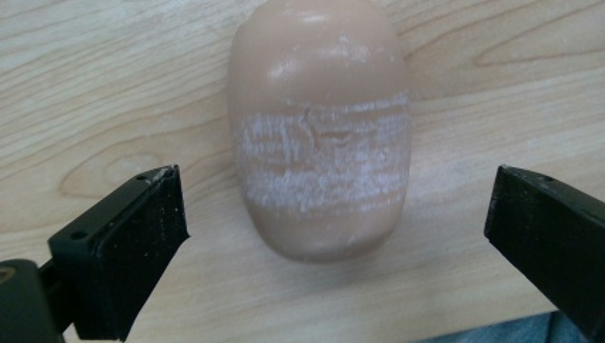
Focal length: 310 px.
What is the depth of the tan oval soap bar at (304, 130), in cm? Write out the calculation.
Physical span ≈ 4.6 cm
Edge pixels: (231, 130), (410, 130)
Apparent span = 410 - 231 = 179 px
Distance from the camera = focal length × physical span / apparent span = 310 × 4.6 / 179 = 8.0 cm
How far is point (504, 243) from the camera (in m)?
0.087
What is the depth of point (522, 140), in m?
0.117
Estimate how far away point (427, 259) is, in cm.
13.6
